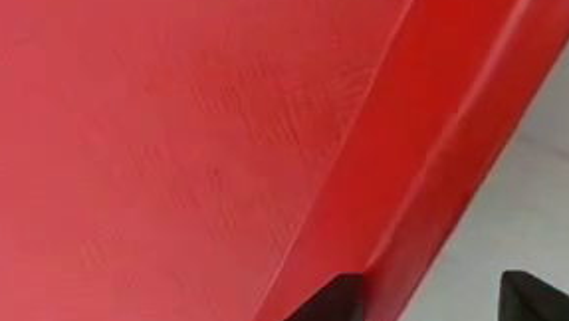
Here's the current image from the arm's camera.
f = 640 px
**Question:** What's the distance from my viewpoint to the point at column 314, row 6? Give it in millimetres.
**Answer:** Estimated at 124 millimetres.

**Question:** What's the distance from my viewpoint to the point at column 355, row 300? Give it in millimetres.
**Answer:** Estimated at 91 millimetres.

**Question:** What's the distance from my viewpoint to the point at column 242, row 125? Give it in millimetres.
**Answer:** Estimated at 136 millimetres.

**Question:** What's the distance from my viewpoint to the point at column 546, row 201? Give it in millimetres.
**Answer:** Estimated at 111 millimetres.

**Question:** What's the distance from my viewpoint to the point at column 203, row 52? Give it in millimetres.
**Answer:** Estimated at 133 millimetres.

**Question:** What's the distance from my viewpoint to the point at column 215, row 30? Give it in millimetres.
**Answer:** Estimated at 131 millimetres.

